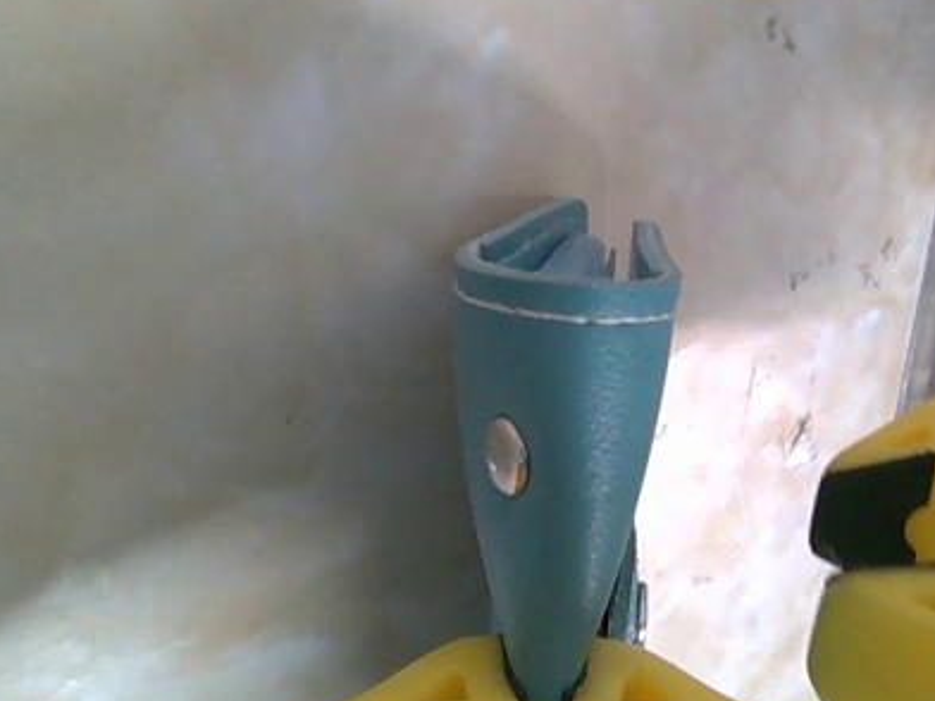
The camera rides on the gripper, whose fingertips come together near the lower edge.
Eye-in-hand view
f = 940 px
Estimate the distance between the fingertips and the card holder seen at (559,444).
3.0 cm
